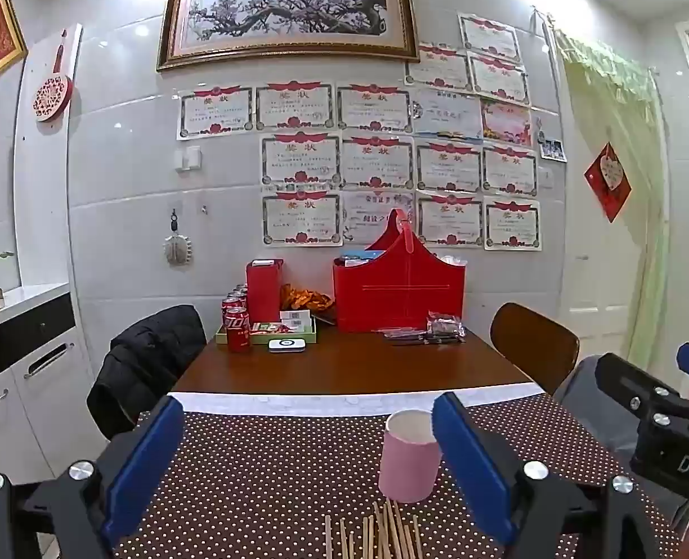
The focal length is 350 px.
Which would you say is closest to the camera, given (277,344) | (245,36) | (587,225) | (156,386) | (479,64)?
(156,386)

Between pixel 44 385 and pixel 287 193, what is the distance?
1162 mm

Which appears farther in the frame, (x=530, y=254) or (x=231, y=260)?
(x=530, y=254)

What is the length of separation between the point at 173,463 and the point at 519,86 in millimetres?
1667

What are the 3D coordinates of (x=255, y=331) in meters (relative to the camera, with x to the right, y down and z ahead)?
(-0.261, 0.153, 0.994)

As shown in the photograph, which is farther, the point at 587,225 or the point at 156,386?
the point at 587,225

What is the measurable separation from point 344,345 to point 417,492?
1.937 ft

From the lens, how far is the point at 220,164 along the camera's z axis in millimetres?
1117

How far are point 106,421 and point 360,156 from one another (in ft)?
3.633

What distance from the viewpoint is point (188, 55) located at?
1.004 metres

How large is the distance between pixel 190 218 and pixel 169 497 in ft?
3.249

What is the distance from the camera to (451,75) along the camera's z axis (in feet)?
3.717

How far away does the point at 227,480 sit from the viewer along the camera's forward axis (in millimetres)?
416

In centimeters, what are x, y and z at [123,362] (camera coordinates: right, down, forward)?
(-48.9, 17.9, 64.0)

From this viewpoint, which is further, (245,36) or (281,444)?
(245,36)

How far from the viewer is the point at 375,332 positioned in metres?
1.059

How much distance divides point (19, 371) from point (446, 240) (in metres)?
1.607

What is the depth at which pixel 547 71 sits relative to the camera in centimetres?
116.1

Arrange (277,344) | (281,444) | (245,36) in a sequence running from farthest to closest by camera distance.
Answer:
(245,36) → (277,344) → (281,444)

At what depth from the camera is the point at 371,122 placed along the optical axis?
1.143 m

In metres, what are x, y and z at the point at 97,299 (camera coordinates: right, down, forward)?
(-0.999, 0.064, 1.146)

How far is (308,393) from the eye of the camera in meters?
0.689

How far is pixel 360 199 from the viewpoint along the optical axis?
1.191 meters
